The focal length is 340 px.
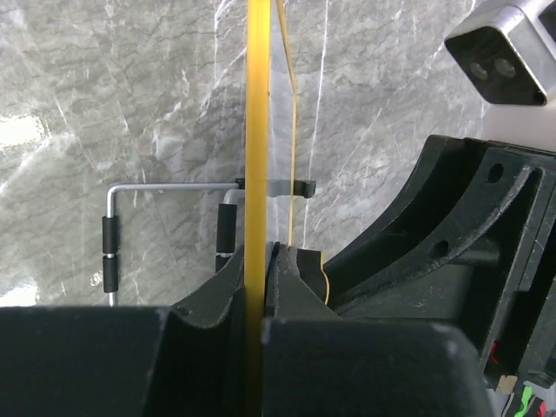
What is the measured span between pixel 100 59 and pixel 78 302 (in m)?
0.174

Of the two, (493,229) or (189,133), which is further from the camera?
(189,133)

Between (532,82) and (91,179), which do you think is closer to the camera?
(532,82)

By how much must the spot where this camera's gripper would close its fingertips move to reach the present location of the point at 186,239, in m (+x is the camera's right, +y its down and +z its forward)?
(-0.069, 0.006, 0.131)

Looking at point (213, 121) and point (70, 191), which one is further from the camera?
point (213, 121)

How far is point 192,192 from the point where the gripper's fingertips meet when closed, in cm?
14.6

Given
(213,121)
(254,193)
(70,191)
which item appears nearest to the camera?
(254,193)

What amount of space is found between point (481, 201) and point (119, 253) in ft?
0.780

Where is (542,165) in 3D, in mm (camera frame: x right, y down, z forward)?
(87, -15, 110)

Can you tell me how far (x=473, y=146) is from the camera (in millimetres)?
145

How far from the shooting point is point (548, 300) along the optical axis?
0.401ft

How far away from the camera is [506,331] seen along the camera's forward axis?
0.436 feet

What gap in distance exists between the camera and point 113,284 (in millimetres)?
252

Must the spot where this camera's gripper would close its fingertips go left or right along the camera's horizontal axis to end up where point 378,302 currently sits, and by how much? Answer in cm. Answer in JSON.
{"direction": "right", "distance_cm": 4.7}

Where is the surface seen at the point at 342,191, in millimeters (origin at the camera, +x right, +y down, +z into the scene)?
(69, -20, 355)

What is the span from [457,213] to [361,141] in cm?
24.7

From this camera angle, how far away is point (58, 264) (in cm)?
23.7

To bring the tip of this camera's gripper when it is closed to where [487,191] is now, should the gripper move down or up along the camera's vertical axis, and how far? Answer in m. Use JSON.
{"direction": "up", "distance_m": 0.024}

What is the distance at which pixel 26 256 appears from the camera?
227 mm

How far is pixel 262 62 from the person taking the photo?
8.3 cm

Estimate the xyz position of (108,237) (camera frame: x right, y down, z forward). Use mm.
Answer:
(-123, 20, 246)

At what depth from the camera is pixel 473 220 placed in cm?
11.9

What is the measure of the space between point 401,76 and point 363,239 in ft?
0.922

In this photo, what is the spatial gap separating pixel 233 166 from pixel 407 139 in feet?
0.715

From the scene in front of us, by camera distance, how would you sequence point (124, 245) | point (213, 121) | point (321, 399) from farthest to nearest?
point (213, 121) → point (124, 245) → point (321, 399)

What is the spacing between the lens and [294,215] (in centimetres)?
32.8

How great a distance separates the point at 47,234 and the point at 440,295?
0.243 metres
